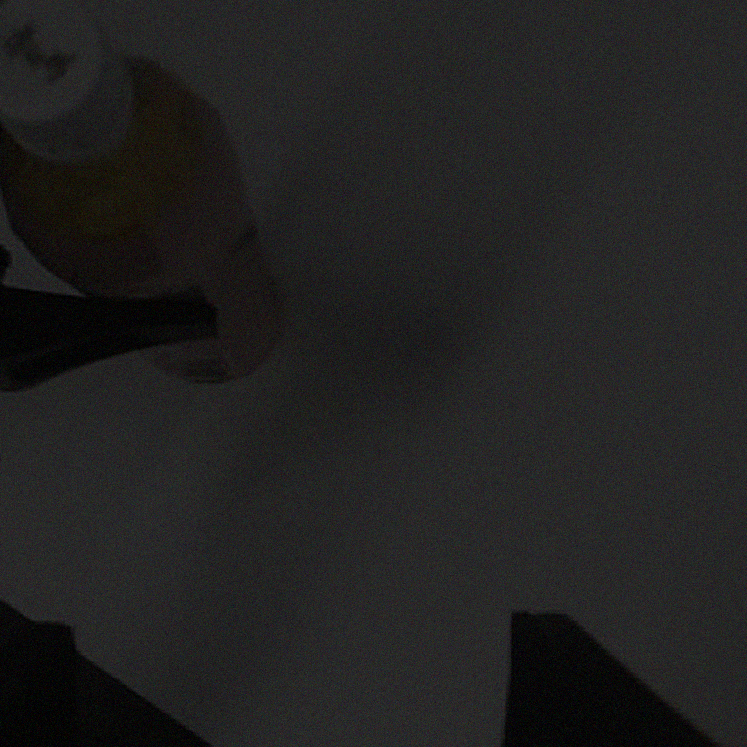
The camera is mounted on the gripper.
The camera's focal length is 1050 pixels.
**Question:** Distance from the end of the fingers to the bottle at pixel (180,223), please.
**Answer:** My estimate: 202 millimeters.

